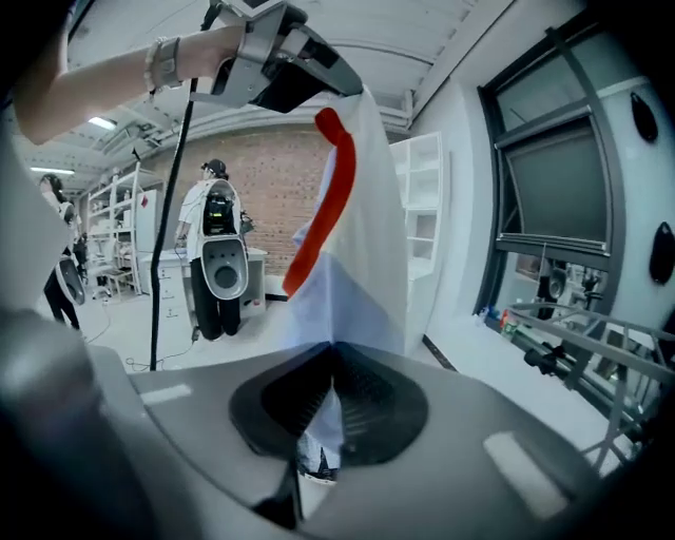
Question: From this vantage point, how far off is the spot at pixel <254, 235>?
[1] 4.20 m
[2] 2.00 m
Answer: 2

Question: Between the spot at pixel <442, 182> and the spot at pixel <251, 247>, what's closest to the camera?
[1] the spot at pixel <442, 182>
[2] the spot at pixel <251, 247>
Answer: 1

Question: checking depth order, the spot at pixel <280, 124> or the spot at pixel <429, 126> nearer the camera?
[1] the spot at pixel <280, 124>
[2] the spot at pixel <429, 126>
Answer: 2

Question: Is the spot at pixel <242, 353> or is the spot at pixel <257, 178> the farther one from the camera?
[1] the spot at pixel <242, 353>
[2] the spot at pixel <257, 178>
Answer: 2

Question: Estimate how far the spot at pixel <280, 124> lies from the spot at pixel <429, 126> in the physical scene.
[1] 1.89 m
[2] 1.22 m
Answer: 1

